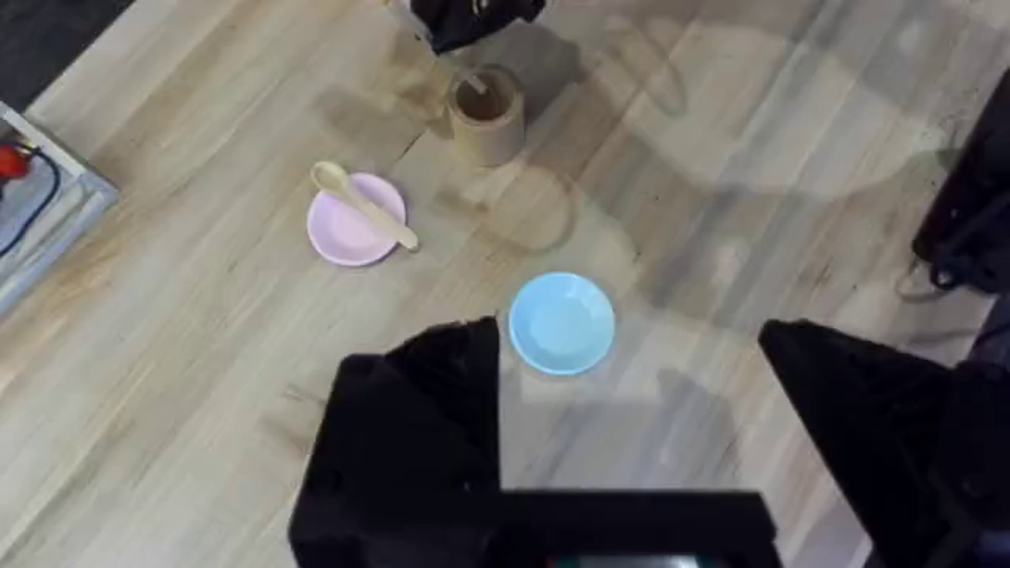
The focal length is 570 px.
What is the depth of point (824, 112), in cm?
48.0
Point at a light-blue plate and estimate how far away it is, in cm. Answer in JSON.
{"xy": [562, 321], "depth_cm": 43.7}
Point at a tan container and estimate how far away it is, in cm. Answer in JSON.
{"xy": [488, 114], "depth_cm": 47.2}
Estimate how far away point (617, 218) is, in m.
0.463
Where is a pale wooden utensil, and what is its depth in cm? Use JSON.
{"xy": [366, 202], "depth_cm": 45.9}
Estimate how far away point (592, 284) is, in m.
0.437
